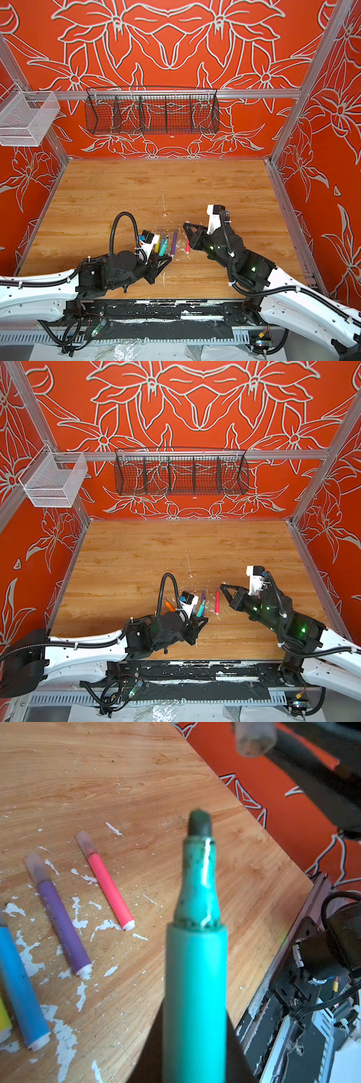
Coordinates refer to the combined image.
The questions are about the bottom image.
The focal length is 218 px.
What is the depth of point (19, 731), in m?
0.33
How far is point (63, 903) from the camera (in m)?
0.23
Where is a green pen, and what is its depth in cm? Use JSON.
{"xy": [196, 965], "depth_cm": 4.7}
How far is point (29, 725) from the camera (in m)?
0.34
